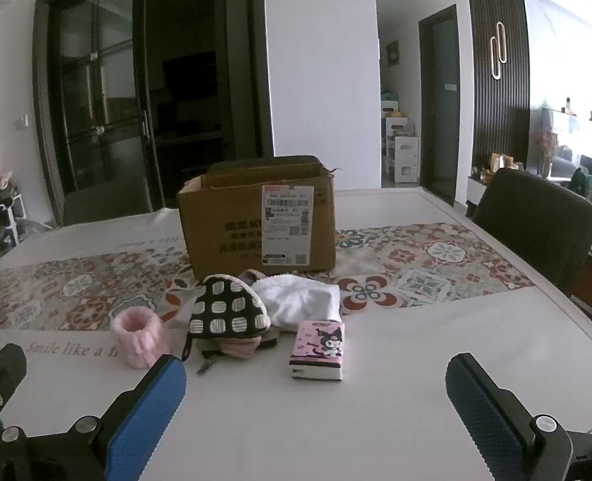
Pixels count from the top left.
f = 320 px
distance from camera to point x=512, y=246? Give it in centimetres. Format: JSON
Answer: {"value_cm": 57.1}
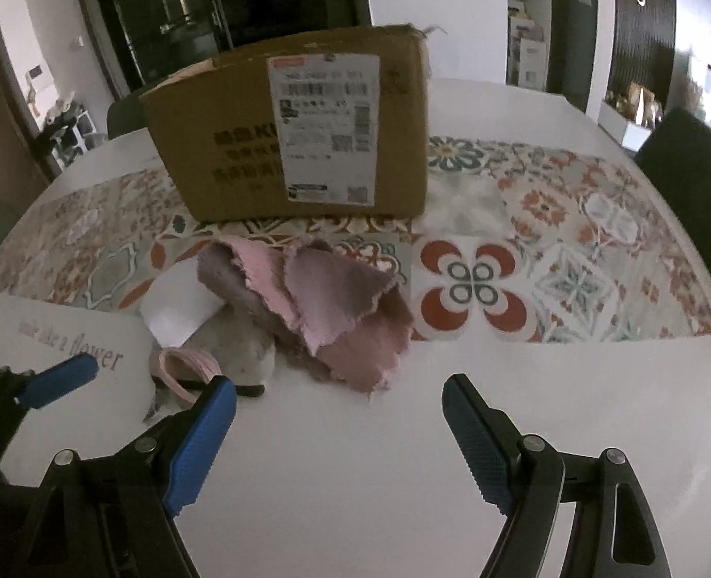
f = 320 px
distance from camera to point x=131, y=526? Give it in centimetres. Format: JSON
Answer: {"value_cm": 3.8}
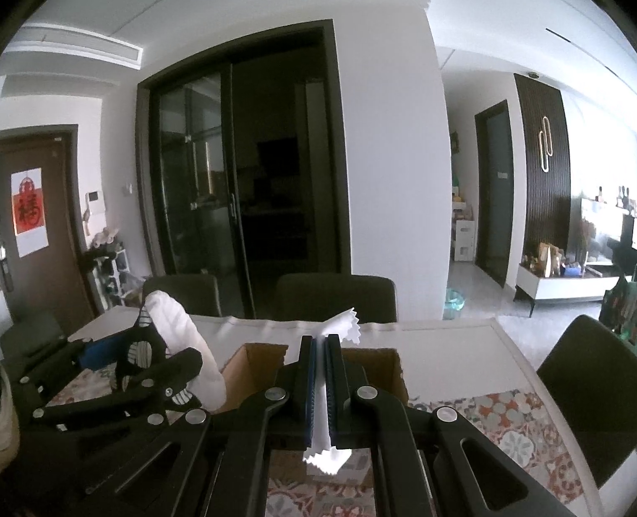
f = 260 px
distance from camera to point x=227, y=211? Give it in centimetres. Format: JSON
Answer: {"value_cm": 166.7}
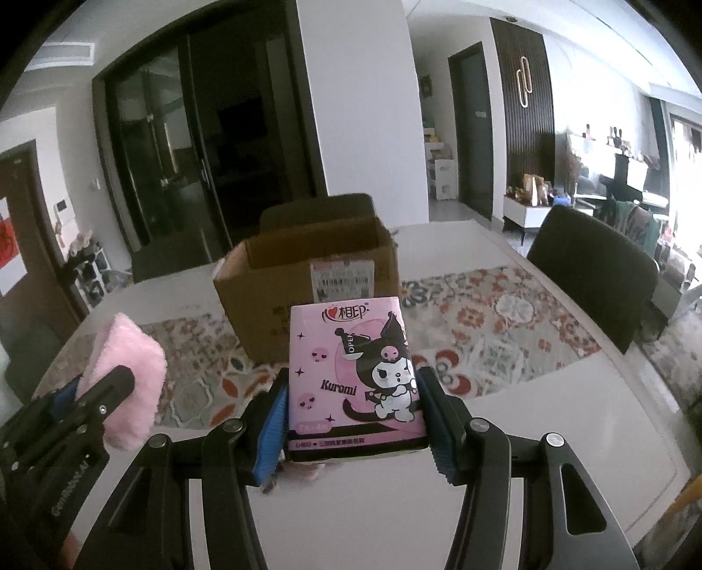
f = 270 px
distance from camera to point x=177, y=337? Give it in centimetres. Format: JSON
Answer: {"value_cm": 47.8}
